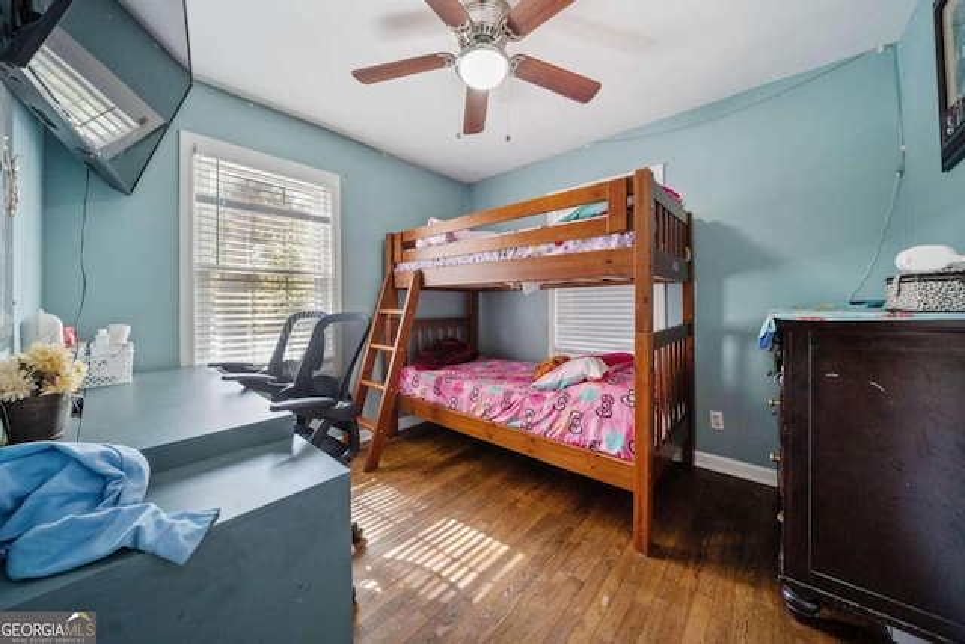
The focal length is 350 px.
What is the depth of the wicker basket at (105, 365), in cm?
172.0
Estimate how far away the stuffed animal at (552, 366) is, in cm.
261.6
